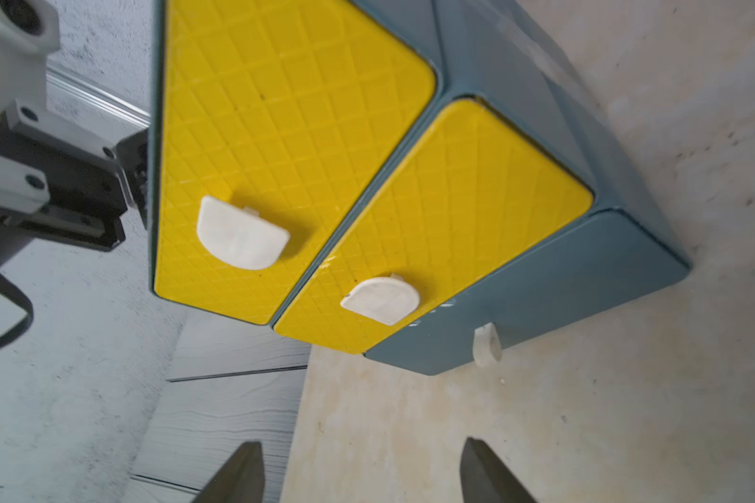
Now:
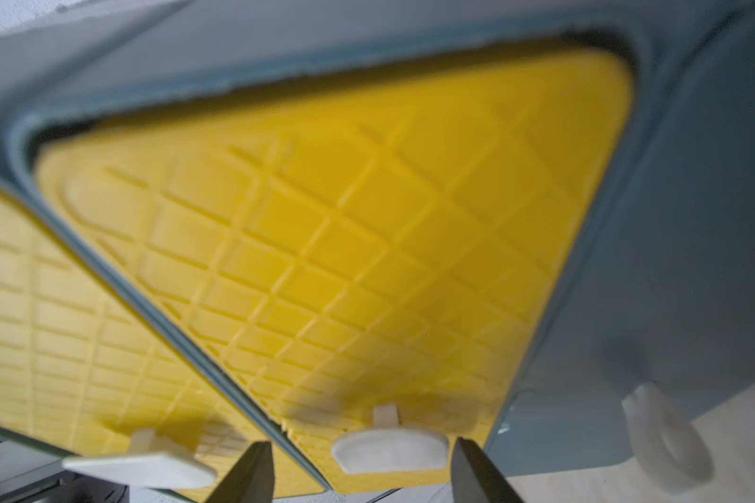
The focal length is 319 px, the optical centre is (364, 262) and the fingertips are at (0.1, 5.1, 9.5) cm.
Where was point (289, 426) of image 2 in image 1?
[330, 261]
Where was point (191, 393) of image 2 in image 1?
[330, 206]
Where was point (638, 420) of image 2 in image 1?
[481, 336]
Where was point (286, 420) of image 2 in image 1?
[336, 256]
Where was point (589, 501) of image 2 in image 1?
[394, 399]
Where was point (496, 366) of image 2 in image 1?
[462, 278]
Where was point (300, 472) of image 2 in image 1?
[280, 298]
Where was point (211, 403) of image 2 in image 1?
[327, 218]
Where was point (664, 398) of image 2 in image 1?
[495, 331]
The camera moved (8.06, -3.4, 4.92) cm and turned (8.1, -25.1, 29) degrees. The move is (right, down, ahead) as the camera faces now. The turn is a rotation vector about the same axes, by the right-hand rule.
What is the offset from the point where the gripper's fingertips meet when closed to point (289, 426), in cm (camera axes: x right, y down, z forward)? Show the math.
In image 1: (330, 261)
Lens distortion: small
Without the rotation = (330, 261) rotated by (-8.1, 25.1, -29) degrees = (484, 287)
Disparity in x = 484 − 289 = 195 px
Pixels from centre = 484 − 364 = 120 px
Depth = (focal length × move right − pixels from centre × move ahead) / disparity = (319 × 8.06 − 120 × 4.92) / 195 = (2571.14 − 590.4) / 195 = 1980.74 / 195 = 10.2 cm
Right of the camera ≈ -2.4 cm
Down from the camera ≈ 4.9 cm
From the fingertips = (right, down, depth) − fingertips = (-2.4, 4.9, 10.2) − (0.1, 5.1, 9.5) = (-2.5, -0.2, 0.7) cm
Is that point where the fingertips would close? maybe
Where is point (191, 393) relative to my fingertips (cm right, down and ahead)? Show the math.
In image 1: (330, 206)
Lens distortion: small
Without the rotation = (330, 206) rotated by (-8.1, 25.1, -29) degrees = (455, 237)
Disparity in x = 455 − 191 = 264 px
Pixels from centre = 455 − 364 = 91 px
Depth = (focal length × move right − pixels from centre × move ahead) / disparity = (319 × 8.06 − 91 × 4.92) / 264 = (2571.14 − 447.72) / 264 = 2123.42 / 264 = 8.0 cm
Right of the camera ≈ -4.4 cm
Down from the camera ≈ 3.1 cm
From the fingertips = (right, down, depth) − fingertips = (-4.4, 3.1, 8.0) − (0.1, 5.1, 9.5) = (-4.5, -2.0, -1.5) cm
Is that point where the fingertips would close? no
